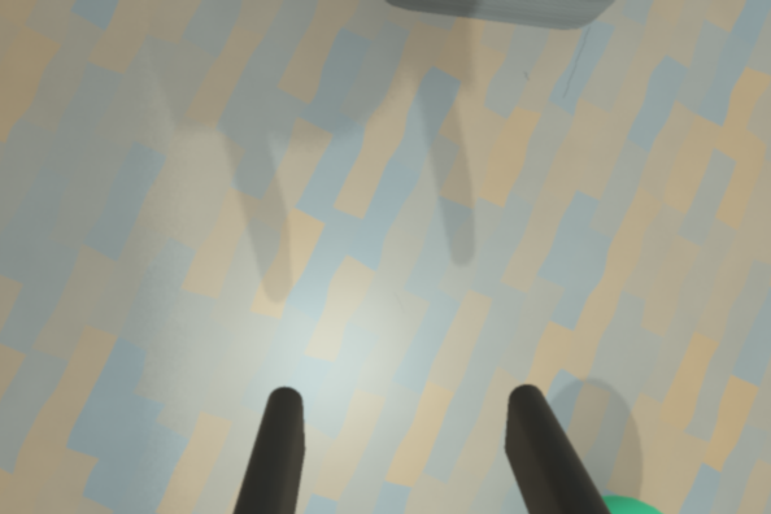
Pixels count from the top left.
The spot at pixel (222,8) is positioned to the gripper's left.
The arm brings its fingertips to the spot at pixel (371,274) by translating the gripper 0.008 m left, 0.024 m up and 0.057 m forward.
